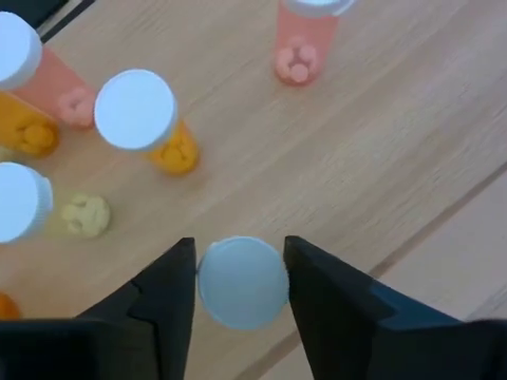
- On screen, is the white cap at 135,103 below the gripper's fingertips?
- No
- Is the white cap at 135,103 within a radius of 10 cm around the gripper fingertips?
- Yes
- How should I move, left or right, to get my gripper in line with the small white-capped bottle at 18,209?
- Left
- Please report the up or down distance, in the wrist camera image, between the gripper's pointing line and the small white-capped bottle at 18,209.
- Up: 1.3 cm
